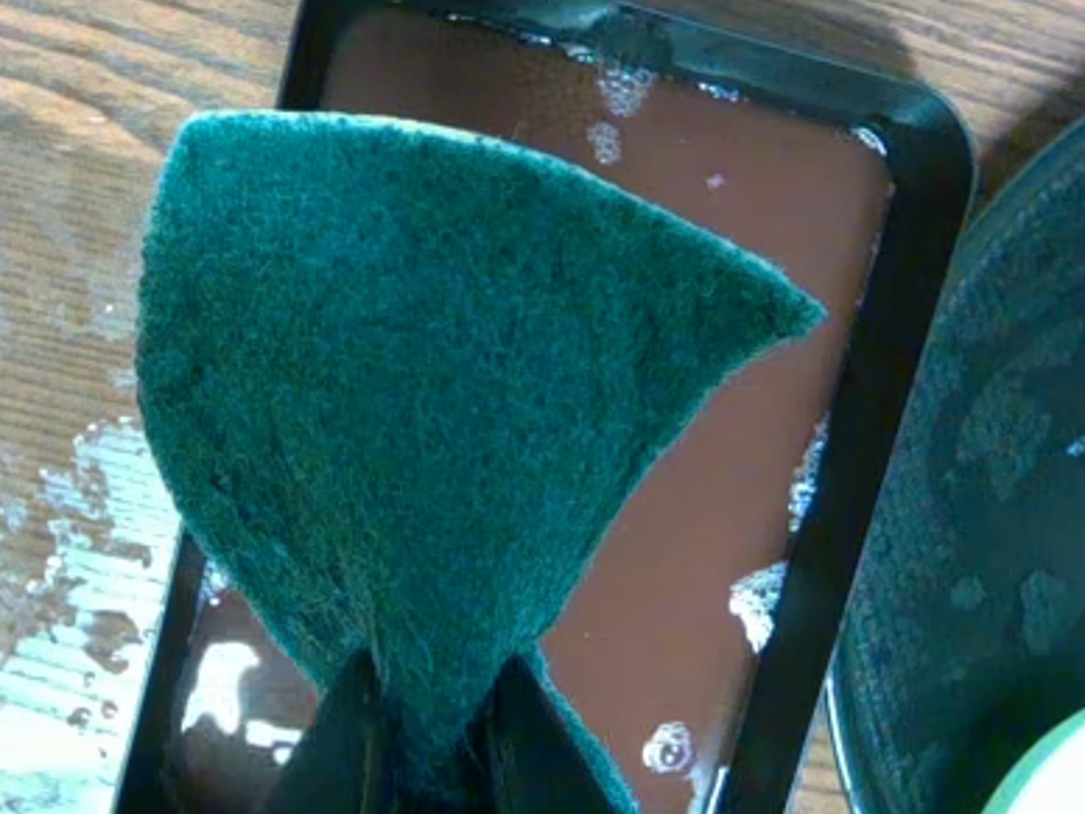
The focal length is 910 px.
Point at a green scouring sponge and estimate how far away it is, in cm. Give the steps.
Location: (448, 331)
Endpoints: (164, 185), (599, 536)
Size in pixels = sqrt((599 - 164)^2 + (536 - 185)^2) = 559 px
Real size ≈ 5.7 cm
Distance from the camera = focal length * real size / size in pixels = 910 * 5.7 / 559 = 9.3 cm
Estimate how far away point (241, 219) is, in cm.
9.4
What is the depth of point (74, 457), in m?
0.28
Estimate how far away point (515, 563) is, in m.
0.09
